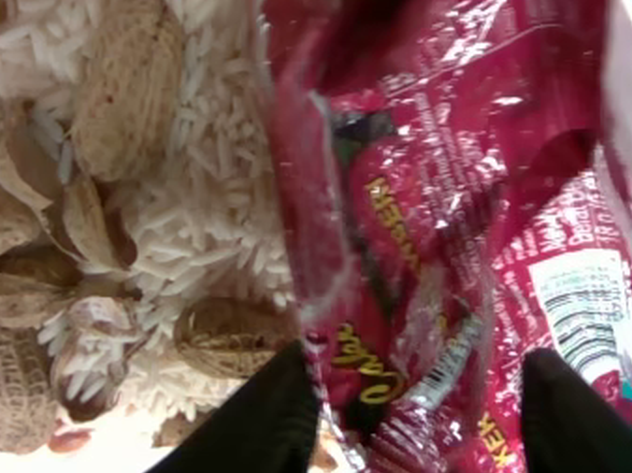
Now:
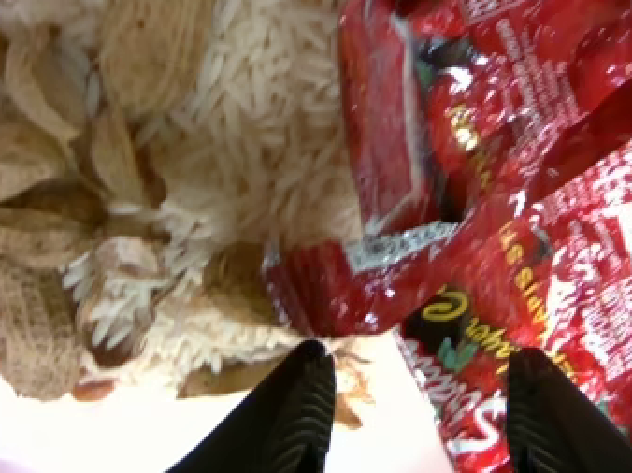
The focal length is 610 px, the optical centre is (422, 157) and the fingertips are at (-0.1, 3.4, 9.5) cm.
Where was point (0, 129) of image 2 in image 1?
out of view
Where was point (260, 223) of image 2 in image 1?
[228, 278]
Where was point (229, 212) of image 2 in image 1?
[197, 269]
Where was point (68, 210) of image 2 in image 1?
[41, 273]
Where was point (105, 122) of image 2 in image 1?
[77, 190]
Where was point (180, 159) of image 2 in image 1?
[150, 220]
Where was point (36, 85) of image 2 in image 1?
[10, 159]
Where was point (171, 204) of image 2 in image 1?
[141, 264]
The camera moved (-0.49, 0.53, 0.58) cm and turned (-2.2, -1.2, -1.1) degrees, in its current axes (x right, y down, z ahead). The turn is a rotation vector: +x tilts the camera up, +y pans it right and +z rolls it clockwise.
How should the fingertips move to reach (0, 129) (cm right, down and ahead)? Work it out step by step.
Same point in image 1: out of view, so can't triangulate
Depth ≈ 8.3 cm
Right of the camera = (x − centre x) × depth / focal length = (0 − 422) × 8.3 / 610 = -5.7 cm
Down from the camera = (y − centre y) × depth / focal length = (129 − 157) × 8.3 / 610 = -0.4 cm
Offset = (right, down, depth) − fingertips = (-5.7, -0.4, 8.3) − (-0.1, 3.4, 9.5) = (-5.6, -3.8, -1.2) cm
Between the fingers? no
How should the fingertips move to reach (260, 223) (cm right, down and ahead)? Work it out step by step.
Same point in image 1: (228, 278)
Lens distortion: small
Without the rotation = (228, 278) rotated by (2.2, 1.2, 1.1) degrees = (241, 250)
Disparity in y = 250 − 223 = 27 px
Pixels from centre = 250 − 157 = 93 px
Depth = (focal length × move down − pixels from centre × move ahead) / disparity = (610 × 0.53 − 93 × 0.58) / 27 = (323.3 − 53.94) / 27 = 269.36 / 27 = 10.0 cm
Right of the camera = (x − centre x) × depth / focal length = (260 − 422) × 10.0 / 610 = -2.7 cm
Down from the camera = (y − centre y) × depth / focal length = (223 − 157) × 10.0 / 610 = 1.1 cm
Offset = (right, down, depth) − fingertips = (-2.7, 1.1, 10.0) − (-0.1, 3.4, 9.5) = (-2.6, -2.3, 0.5) cm
Between the fingers? no
